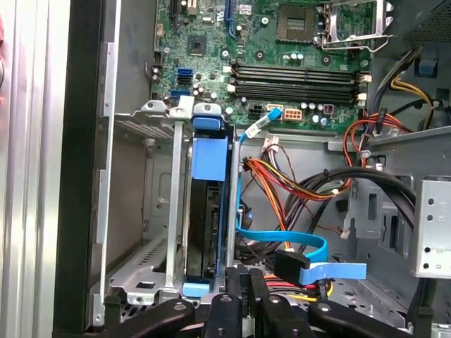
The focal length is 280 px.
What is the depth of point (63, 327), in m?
0.161
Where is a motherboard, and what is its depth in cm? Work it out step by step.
Position in the image: (249, 56)
Opposite edges: (153, 61), (369, 67)
Span in pixels = √((369 − 153)² + (67 − 61)²) = 216 px
True span ≈ 24.2 cm
Depth = focal length × true span ÷ span in pixels = 280 × 24.2 ÷ 216 = 31.4 cm
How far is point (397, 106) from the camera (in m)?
0.321
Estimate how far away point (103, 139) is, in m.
0.166
